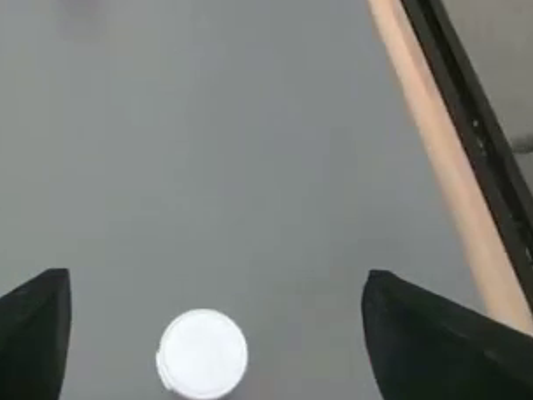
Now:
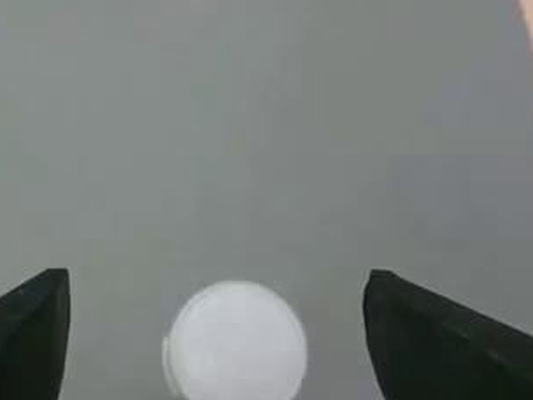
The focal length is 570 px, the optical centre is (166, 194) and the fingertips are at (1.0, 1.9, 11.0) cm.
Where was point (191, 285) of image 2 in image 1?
[165, 315]
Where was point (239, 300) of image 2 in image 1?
[201, 323]
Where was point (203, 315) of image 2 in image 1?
[179, 333]
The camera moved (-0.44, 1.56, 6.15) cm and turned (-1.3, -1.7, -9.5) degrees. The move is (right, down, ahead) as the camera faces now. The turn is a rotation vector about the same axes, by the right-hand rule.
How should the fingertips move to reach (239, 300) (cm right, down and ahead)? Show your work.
Same point in image 1: (201, 323)
Lens distortion: small
Corrected for the turn = (201, 323) rotated by (1.3, 1.7, 9.5) degrees = (197, 315)
Disparity in x = 197 - 239 = -42 px
Pixels from centre = 197 - 166 = 31 px
Depth = (focal length * move right - pixels from centre * move ahead) / disparity = (570 * (-0.44) - 31 * 6.15) / (-42) = (-250.8 - 190.65) / (-42) = -441.45 / (-42) = 10.5 cm
Right of the camera = (x - centre x) * depth / focal length = (239 - 166) * 10.5 / 570 = 1.3 cm
Down from the camera = (y - centre y) * depth / focal length = (300 - 194) * 10.5 / 570 = 2.0 cm
Offset = (right, down, depth) - fingertips = (1.3, 2.0, 10.5) - (1.0, 1.9, 11.0) = (0.3, 0.1, -0.5) cm
Would closing now pinch that exact spot? yes
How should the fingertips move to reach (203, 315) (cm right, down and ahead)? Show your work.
Same point in image 1: (179, 333)
Lens distortion: small
Corrected for the turn = (179, 333) rotated by (1.3, 1.7, 9.5) degrees = (174, 321)
Disparity in x = 174 - 203 = -29 px
Pixels from centre = 174 - 166 = 8 px
Depth = (focal length * move right - pixels from centre * move ahead) / disparity = (570 * (-0.44) - 8 * 6.15) / (-29) = (-250.8 - 49.2) / (-29) = -300 / (-29) = 10.3 cm
Right of the camera = (x - centre x) * depth / focal length = (203 - 166) * 10.3 / 570 = 0.7 cm
Down from the camera = (y - centre y) * depth / focal length = (315 - 194) * 10.3 / 570 = 2.2 cm
Offset = (right, down, depth) - fingertips = (0.7, 2.2, 10.3) - (1.0, 1.9, 11.0) = (-0.3, 0.3, -0.7) cm
Would closing now pinch that exact spot? yes
